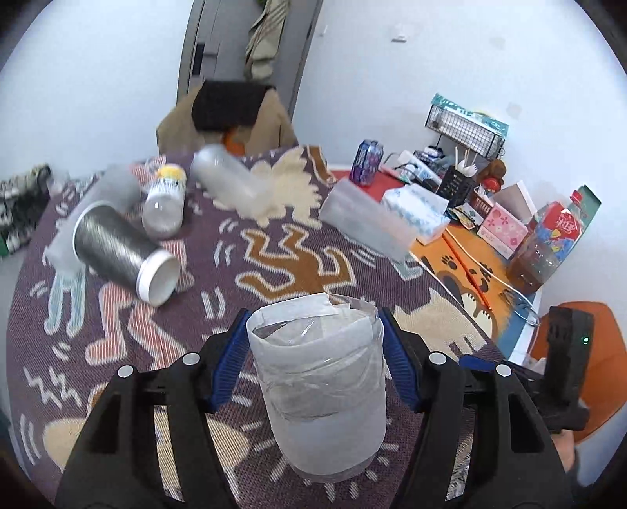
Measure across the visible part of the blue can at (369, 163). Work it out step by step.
True size ≈ 6.5 cm
Edges: (354, 159), (379, 167)
Size in the image = √((379 − 354)² + (167 − 159)²) = 26 px
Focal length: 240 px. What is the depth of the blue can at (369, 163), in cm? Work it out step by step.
Distance from the camera = focal length × true size ÷ size in the image = 240 × 6.5 ÷ 26 = 60.0 cm
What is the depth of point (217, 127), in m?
0.821
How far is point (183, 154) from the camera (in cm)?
43.0
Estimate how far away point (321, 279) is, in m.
0.323
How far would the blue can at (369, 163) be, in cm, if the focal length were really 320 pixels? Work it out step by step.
Distance from the camera = focal length × true size ÷ size in the image = 320 × 6.5 ÷ 26 = 80.0 cm
